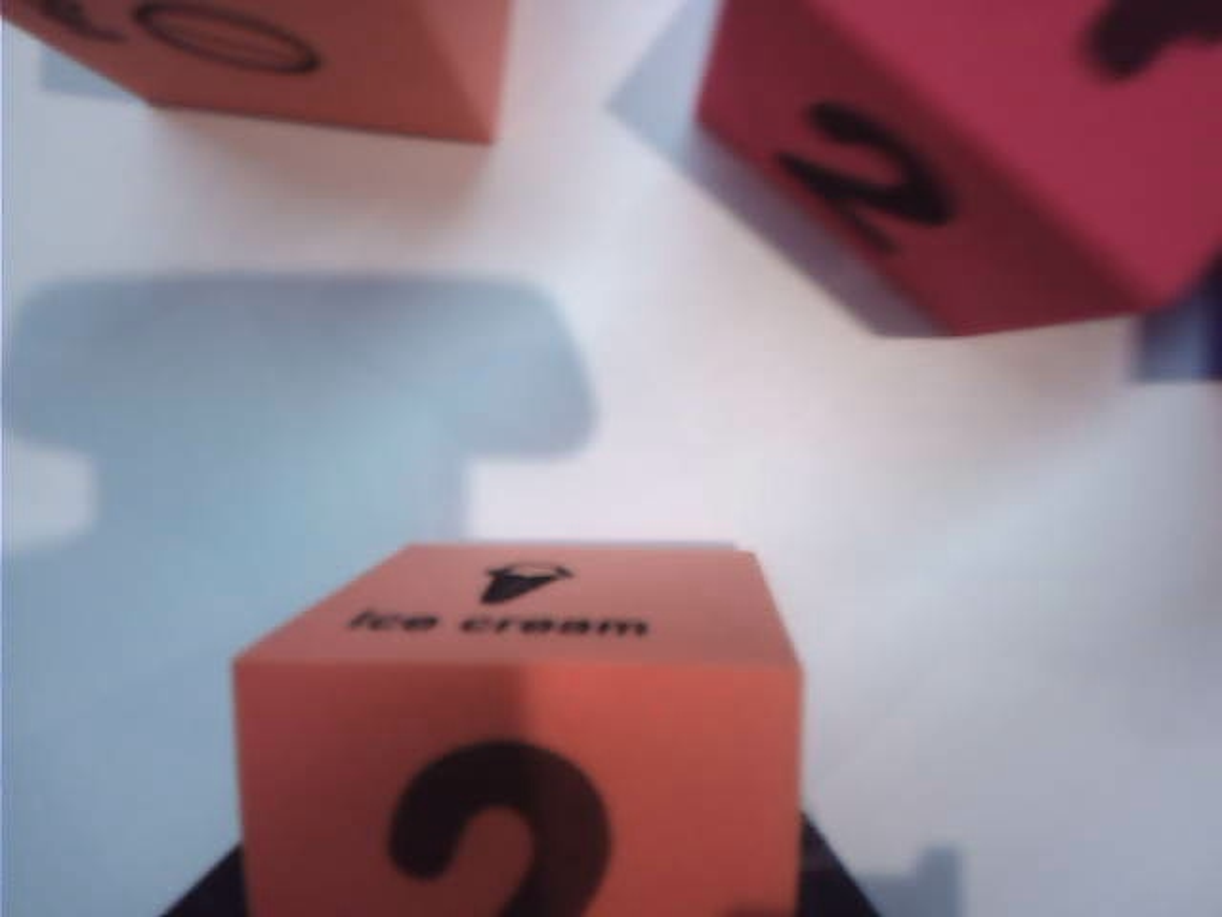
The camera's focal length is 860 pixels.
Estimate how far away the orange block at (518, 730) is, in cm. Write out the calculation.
Real size ≈ 4.8 cm
Endpoints: (237, 730), (797, 730)
Size in the image = 797 − 237 = 560 px
Distance = focal length × real size ÷ size in the image = 860 × 4.8 ÷ 560 = 7.4 cm
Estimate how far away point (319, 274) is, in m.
0.125
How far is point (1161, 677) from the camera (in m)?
0.132
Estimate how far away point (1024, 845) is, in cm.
13.6
